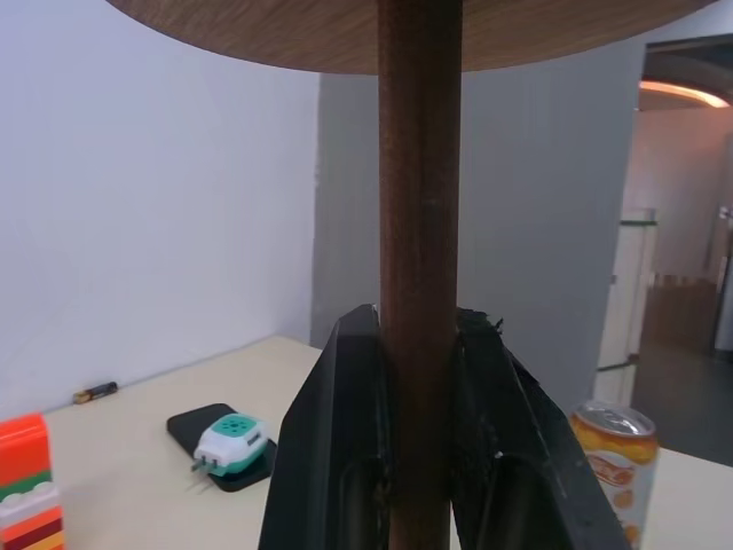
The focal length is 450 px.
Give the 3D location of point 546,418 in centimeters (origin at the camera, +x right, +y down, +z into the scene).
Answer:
(2.5, 2.0, 6.2)

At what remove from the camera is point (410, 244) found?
0.230ft

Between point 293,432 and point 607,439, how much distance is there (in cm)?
32.6

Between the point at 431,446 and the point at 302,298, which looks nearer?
the point at 431,446

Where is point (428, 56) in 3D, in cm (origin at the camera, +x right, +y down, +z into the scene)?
(1.0, -3.5, 7.1)

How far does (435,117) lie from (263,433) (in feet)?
1.43

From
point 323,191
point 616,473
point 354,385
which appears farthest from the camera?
point 323,191

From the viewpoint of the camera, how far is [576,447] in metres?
0.06

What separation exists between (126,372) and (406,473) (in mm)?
661

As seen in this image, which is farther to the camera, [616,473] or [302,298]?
[302,298]

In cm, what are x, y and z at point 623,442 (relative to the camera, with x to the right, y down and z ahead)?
(18.0, 11.6, 31.3)

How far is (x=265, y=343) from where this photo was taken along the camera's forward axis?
0.81 meters

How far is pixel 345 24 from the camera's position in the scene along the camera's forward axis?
3.90 inches

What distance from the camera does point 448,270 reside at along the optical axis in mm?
71

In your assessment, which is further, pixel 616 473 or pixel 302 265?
pixel 302 265

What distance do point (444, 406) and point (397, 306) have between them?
18 mm

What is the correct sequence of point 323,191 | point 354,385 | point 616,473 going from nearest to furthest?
point 354,385 < point 616,473 < point 323,191

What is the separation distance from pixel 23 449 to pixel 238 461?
17.1 centimetres

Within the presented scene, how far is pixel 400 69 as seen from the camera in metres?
0.07

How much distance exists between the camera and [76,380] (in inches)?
22.79

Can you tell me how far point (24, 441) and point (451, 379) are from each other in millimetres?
337

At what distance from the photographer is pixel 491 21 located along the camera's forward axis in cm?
9.7

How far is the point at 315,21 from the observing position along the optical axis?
0.10 m
